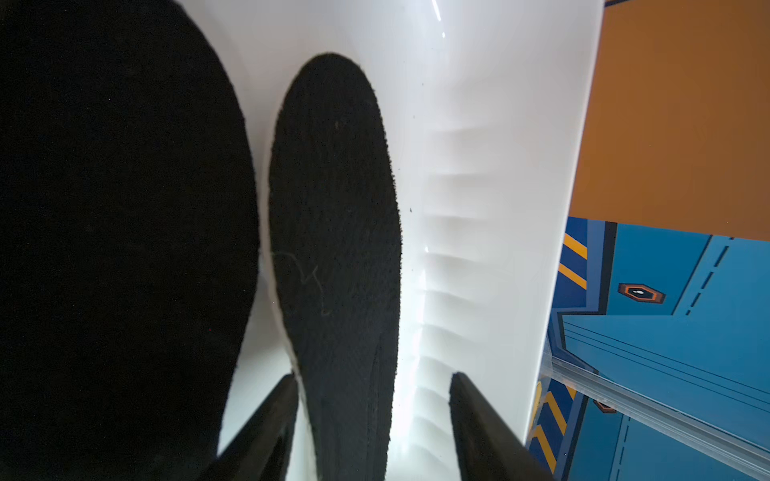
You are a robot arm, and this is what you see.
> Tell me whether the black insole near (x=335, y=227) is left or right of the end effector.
Left
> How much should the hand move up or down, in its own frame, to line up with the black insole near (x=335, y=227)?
Up 4.5 centimetres
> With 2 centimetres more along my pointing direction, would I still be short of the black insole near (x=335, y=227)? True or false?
True
